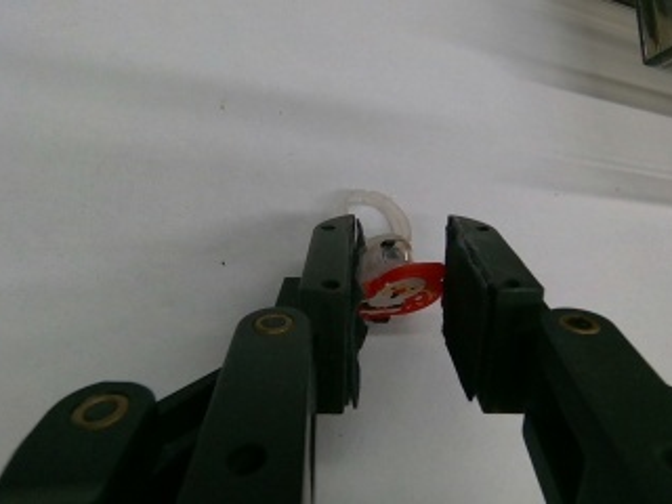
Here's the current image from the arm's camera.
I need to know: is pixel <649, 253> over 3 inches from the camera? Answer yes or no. yes
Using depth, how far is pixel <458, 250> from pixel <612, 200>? The straight-line distance between pixel <458, 250> and pixel <612, 200> is 4.0 inches.
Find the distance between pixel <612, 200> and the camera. From the lens, pixel <612, 200> is about 6.2 inches away.
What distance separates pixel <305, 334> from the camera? Seen from the camera, pixel <305, 334> lies at a depth of 2.8 inches.
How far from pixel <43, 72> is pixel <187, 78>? The distance from pixel <187, 78> to pixel <43, 72> is 1.2 inches.
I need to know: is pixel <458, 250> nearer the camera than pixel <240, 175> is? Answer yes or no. yes
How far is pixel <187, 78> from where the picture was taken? Relative to the camera, pixel <187, 78> sits at a depth of 4.6 inches.
